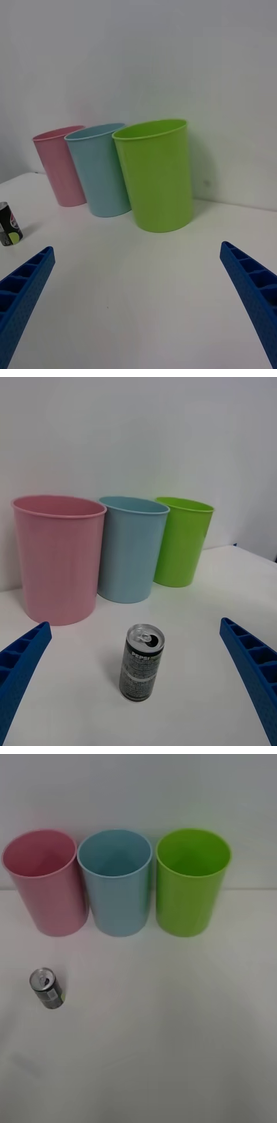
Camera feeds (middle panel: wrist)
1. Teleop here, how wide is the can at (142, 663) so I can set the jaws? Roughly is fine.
0.05 m
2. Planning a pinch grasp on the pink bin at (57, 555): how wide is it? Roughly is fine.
0.14 m
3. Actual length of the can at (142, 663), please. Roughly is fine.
0.11 m
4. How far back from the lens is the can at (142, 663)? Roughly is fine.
0.29 m
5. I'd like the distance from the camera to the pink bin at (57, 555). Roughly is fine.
0.38 m
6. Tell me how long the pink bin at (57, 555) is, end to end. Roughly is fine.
0.27 m
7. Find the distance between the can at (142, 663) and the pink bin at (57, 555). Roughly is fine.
0.22 m
